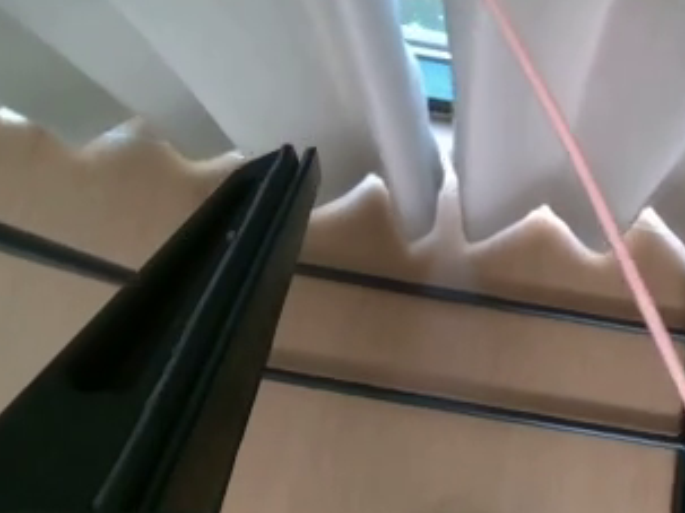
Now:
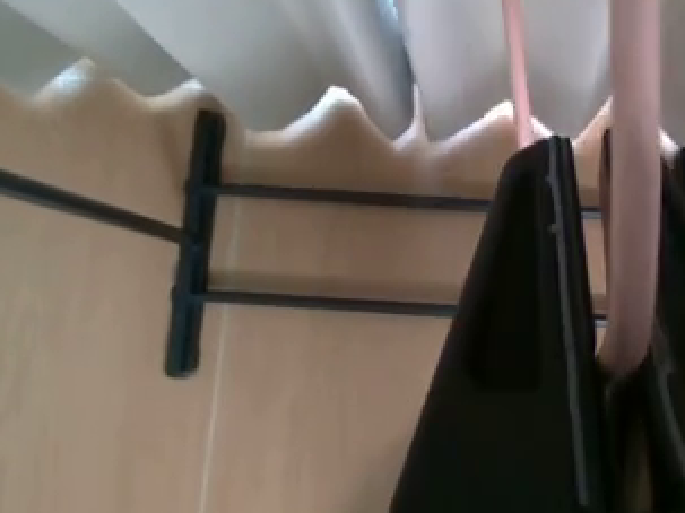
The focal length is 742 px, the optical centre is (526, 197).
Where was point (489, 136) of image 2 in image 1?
[526, 238]
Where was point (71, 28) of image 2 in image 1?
[139, 100]
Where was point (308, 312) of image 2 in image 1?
[321, 394]
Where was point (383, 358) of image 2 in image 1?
[390, 448]
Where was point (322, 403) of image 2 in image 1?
[323, 488]
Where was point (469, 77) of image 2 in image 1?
[513, 187]
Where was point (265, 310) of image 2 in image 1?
[279, 387]
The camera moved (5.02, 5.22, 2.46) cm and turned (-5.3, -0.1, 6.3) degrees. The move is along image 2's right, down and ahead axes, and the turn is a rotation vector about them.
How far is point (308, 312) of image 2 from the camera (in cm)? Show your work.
In image 1: (321, 394)
Lens distortion: small
Corrected for the turn = (321, 394) rotated by (5.3, 0.1, -6.3) degrees = (345, 343)
Disparity in x = 345 - 308 = 37 px
Pixels from centre = 345 - 526 = -181 px
Depth = (focal length * move right - pixels from centre * move ahead) / disparity = (742 * 5.02 - (-181) * 2.46) / 37 = (3724.84 - (-445.26)) / 37 = 4170.1 / 37 = 112.7 cm
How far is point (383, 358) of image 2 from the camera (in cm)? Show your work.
In image 1: (390, 448)
Lens distortion: small
Corrected for the turn = (390, 448) rotated by (5.3, 0.1, -6.3) degrees = (419, 387)
Disparity in x = 419 - 383 = 36 px
Pixels from centre = 419 - 526 = -107 px
Depth = (focal length * move right - pixels from centre * move ahead) / disparity = (742 * 5.02 - (-107) * 2.46) / 36 = (3724.84 - (-263.22)) / 36 = 3988.06 / 36 = 110.8 cm
